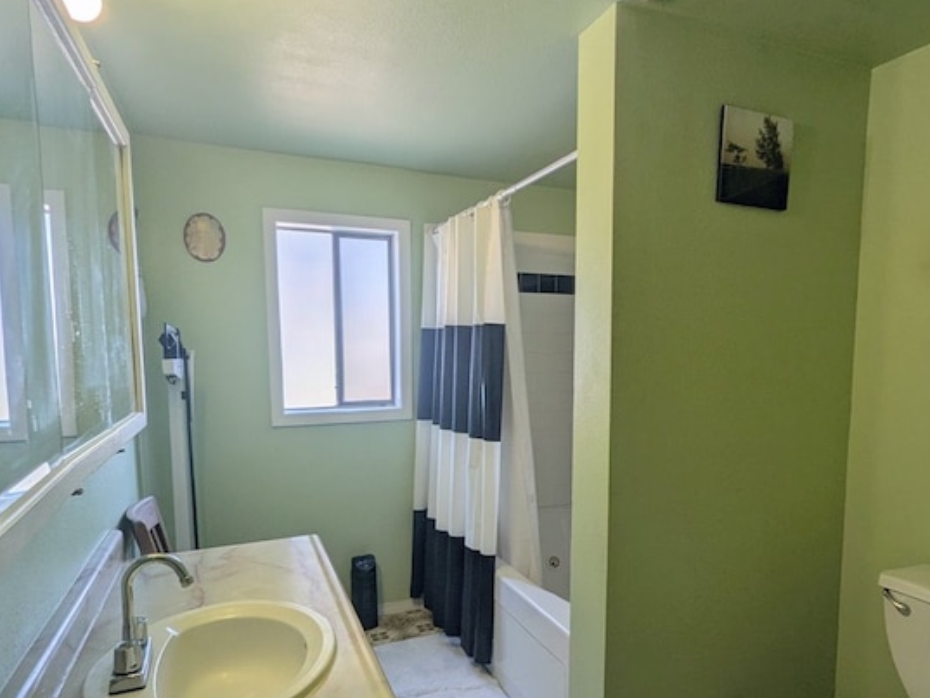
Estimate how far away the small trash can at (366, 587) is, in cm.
285.4
